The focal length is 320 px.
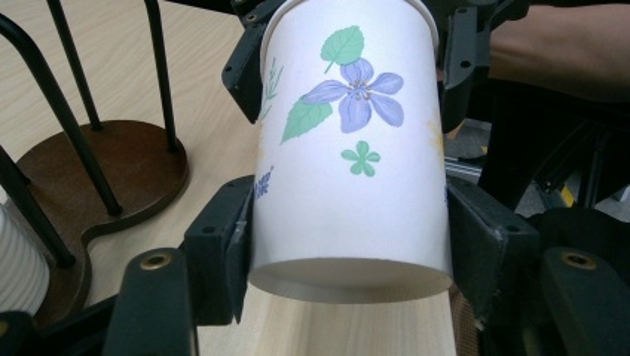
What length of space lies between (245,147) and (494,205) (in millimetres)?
230

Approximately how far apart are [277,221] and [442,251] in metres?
0.036

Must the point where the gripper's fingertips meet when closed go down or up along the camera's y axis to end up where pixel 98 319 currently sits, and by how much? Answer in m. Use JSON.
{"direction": "down", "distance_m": 0.020}

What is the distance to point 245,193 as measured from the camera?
0.082m

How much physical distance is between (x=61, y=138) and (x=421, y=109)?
0.265 metres

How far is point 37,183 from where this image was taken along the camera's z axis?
8.06 inches

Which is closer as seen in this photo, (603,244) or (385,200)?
(385,200)

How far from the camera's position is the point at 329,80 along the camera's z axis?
7.5 centimetres

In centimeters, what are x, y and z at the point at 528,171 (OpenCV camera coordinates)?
(27.6, -0.9, 41.5)

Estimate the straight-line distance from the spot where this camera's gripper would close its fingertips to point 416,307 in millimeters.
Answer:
120

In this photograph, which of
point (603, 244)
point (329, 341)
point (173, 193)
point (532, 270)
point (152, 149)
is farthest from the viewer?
point (603, 244)

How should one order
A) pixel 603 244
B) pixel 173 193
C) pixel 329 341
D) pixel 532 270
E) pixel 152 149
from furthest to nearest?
pixel 603 244 → pixel 152 149 → pixel 173 193 → pixel 329 341 → pixel 532 270

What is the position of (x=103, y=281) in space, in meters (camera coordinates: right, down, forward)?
(-0.118, 0.057, 0.178)

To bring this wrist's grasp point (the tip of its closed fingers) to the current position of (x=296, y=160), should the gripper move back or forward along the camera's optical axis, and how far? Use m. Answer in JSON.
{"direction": "back", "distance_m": 0.042}

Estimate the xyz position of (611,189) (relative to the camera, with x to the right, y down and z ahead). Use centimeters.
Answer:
(103.8, 3.8, 112.2)

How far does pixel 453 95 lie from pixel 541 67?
235 millimetres

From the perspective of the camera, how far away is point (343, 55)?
3.05 inches

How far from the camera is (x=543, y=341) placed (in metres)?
0.060

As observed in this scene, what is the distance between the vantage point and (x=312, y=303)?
18.7cm

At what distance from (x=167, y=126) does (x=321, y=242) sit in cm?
20.2

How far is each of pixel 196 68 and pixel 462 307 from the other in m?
0.354

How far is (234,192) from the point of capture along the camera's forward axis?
0.083m

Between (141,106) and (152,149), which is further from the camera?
(141,106)

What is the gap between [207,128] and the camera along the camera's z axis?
28.7 cm

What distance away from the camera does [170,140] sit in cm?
23.7

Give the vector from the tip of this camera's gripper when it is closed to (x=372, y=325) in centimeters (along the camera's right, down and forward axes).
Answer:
(2.3, 7.7, 6.9)
